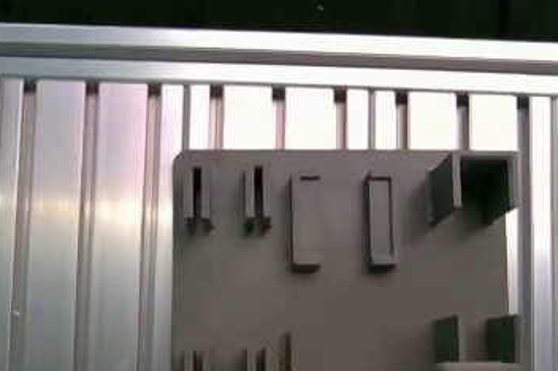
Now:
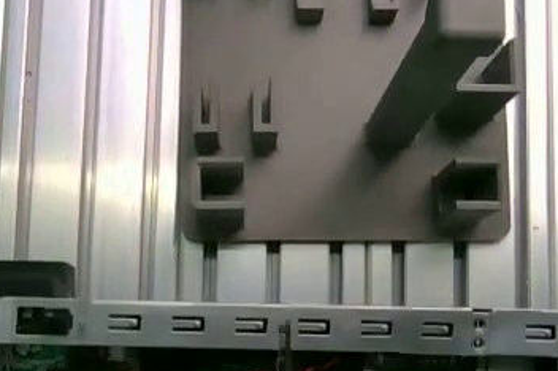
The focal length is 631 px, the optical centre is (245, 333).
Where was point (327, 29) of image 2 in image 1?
[325, 274]
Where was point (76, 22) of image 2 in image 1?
[63, 268]
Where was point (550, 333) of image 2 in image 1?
out of view
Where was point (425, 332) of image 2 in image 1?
out of view
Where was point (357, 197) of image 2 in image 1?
out of view
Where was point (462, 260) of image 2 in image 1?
out of view
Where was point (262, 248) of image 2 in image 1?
out of view
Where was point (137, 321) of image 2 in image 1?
out of view
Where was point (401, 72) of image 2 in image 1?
out of view
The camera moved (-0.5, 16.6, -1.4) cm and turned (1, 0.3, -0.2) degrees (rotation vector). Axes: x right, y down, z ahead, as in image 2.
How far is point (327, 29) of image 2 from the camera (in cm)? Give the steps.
In image 1: (325, 274)
Lens distortion: small
Without the rotation = (325, 274) rotated by (-1, -0.3, 0.2) degrees = (322, 285)
Disparity in y = 285 − 29 = 256 px
Pixels from centre = 285 − 333 = -48 px
Depth = (focal length × move down − pixels from centre × move ahead) / disparity = (631 × 16.6 − (-48) × (-1.4)) / 256 = (10474.6 − 67.2) / 256 = 10407.4 / 256 = 40.7 cm
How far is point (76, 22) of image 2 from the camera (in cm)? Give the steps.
In image 1: (63, 268)
Lens distortion: small
Without the rotation = (63, 268) rotated by (-1, -0.3, 0.2) degrees = (60, 278)
Disparity in y = 278 − 22 = 256 px
Pixels from centre = 278 − 333 = -55 px
Depth = (focal length × move down − pixels from centre × move ahead) / disparity = (631 × 16.6 − (-55) × (-1.4)) / 256 = (10474.6 − 77) / 256 = 10397.6 / 256 = 40.6 cm
